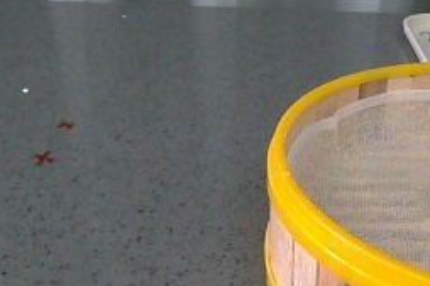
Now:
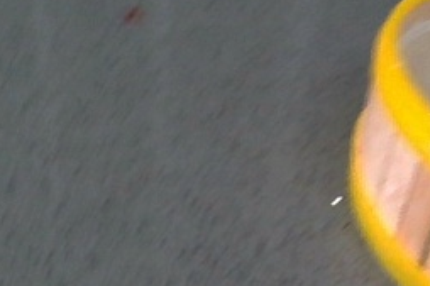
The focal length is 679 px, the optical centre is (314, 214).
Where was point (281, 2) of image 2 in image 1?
[187, 122]
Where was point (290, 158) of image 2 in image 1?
[208, 273]
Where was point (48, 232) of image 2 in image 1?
out of view
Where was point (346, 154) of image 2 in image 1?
[261, 260]
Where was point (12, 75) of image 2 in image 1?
out of view
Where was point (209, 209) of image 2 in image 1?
out of view
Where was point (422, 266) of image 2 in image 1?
out of view
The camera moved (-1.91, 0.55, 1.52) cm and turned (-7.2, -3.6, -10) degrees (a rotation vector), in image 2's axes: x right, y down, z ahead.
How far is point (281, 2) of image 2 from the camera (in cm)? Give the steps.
Match in image 1: (187, 122)
Lens distortion: small
Without the rotation = (187, 122) rotated by (7.2, 3.6, 10) degrees = (253, 17)
Parallax in x = 253 - 281 = -28 px
Pixels from centre = 253 - 314 = -61 px
Depth = (focal length · move right - pixels from centre · move ahead) / parallax = (679 · (-1.91) - (-61) · 1.52) / (-28) = (-1296.89 - (-92.72)) / (-28) = -1204.17 / (-28) = 43.0 cm
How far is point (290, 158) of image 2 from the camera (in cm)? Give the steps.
Match in image 1: (208, 273)
Lens distortion: small
Without the rotation = (208, 273) rotated by (7.2, 3.6, 10) degrees = (250, 172)
Parallax in x = 250 - 290 = -40 px
Pixels from centre = 250 - 314 = -64 px
Depth = (focal length · move right - pixels from centre · move ahead) / parallax = (679 · (-1.91) - (-64) · 1.52) / (-40) = (-1296.89 - (-97.28)) / (-40) = -1199.61 / (-40) = 30.0 cm
